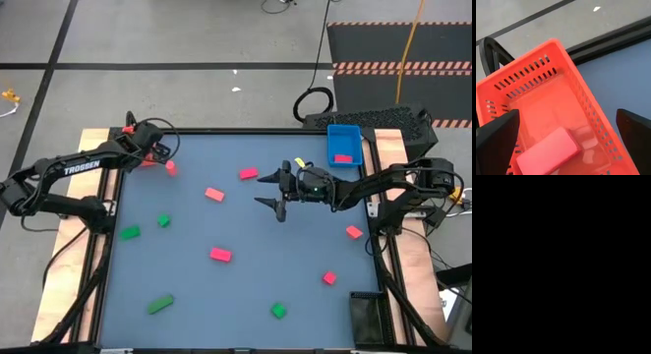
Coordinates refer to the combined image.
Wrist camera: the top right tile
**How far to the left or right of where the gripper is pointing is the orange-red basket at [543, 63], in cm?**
left by 2.4

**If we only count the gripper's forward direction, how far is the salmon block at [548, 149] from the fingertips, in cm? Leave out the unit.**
2.8

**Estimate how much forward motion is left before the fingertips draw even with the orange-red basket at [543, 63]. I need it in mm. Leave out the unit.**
95

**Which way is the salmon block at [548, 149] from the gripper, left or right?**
left

